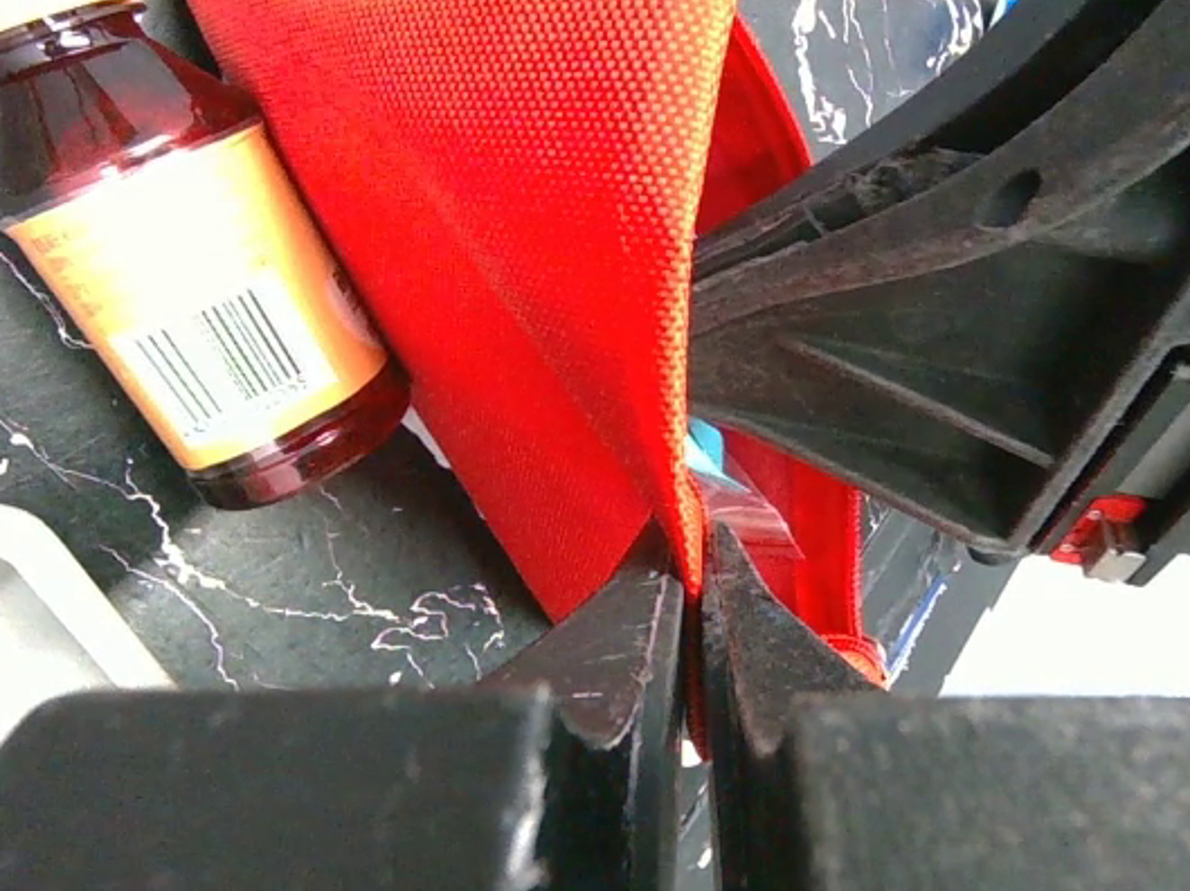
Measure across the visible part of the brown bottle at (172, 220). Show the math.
Actual size: about 4.2 cm
Edge pixels: (63, 303), (269, 147)
Size in pixels = sqrt((269 - 63)^2 + (303 - 147)^2) = 258 px
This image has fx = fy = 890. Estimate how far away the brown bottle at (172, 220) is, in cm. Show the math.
Depth = focal length * actual size / size in pixels = 890 * 4.2 / 258 = 14.5 cm
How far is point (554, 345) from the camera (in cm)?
11.6
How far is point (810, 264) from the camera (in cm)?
13.0
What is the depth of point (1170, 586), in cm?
76.6
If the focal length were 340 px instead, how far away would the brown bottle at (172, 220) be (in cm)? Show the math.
Depth = focal length * actual size / size in pixels = 340 * 4.2 / 258 = 5.5 cm
